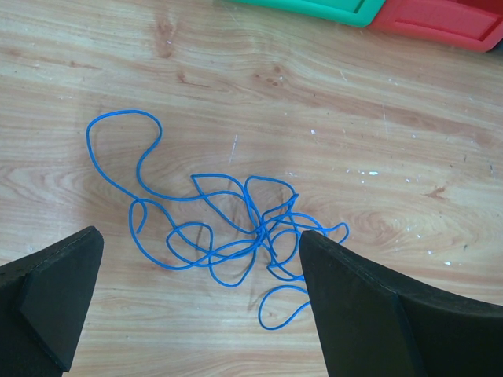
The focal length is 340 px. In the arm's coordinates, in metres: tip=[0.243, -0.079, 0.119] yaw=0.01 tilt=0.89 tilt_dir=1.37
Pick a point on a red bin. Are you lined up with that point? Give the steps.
Red bin: at (468, 23)
Where the gripper would land if it went straight down: (167, 214)
Offset right in the picture: about 0.230 m
Offset up in the picture: about 0.153 m
Picture right, in the arm's axes = (cos(yaw), sin(yaw)) = (cos(0.01), sin(0.01)) = (1.000, 0.010)
Picture up, in the arm's axes = (-sin(yaw), cos(yaw)) = (-0.010, 1.000)
Move = offset right * picture right + offset up * picture up = 0.230 * (1.000, 0.010) + 0.153 * (-0.010, 1.000) = (0.228, 0.155) m
New position = tip + move = (0.243, -0.079) + (0.228, 0.155) = (0.471, 0.076) m
Length of the move = sqrt(0.228^2 + 0.155^2) = 0.276 m
Lined up (within 0.02 m)? 0.276 >= 0.02, so no
